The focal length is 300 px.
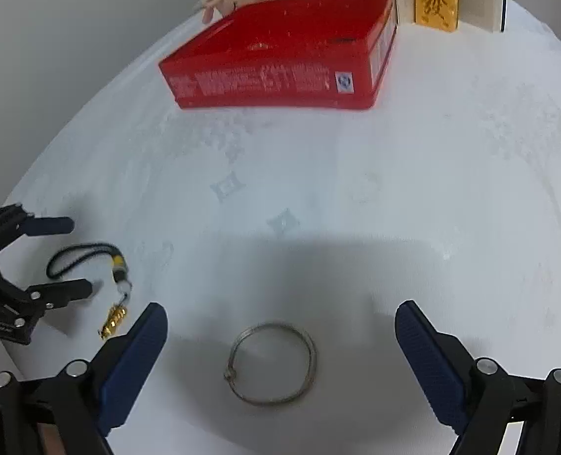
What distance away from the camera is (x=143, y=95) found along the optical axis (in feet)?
1.414

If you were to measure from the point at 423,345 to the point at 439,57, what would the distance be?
13.85 inches

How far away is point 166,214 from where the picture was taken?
23.9cm

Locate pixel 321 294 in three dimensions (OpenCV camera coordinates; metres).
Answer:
(0.023, 0.037, 0.166)

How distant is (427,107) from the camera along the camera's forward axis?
237 mm

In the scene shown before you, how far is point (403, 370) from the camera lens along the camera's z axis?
0.422 ft

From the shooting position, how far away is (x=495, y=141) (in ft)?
0.637

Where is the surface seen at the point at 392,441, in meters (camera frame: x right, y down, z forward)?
(0.052, 0.101, 0.109)

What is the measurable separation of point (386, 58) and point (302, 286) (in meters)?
0.266

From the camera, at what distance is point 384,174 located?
8.05 inches

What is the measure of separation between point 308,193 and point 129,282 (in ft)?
0.485

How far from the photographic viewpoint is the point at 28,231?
0.214 meters

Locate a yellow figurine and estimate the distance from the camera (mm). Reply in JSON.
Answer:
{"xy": [437, 2], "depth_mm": 319}

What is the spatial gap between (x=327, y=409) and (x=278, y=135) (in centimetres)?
21.9

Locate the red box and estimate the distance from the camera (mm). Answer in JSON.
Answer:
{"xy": [286, 77], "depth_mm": 256}

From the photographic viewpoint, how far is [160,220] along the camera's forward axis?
23.7 centimetres

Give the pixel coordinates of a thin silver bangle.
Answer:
(270,364)

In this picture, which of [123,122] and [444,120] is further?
[123,122]

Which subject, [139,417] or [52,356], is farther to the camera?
[52,356]

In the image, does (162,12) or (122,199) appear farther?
(162,12)
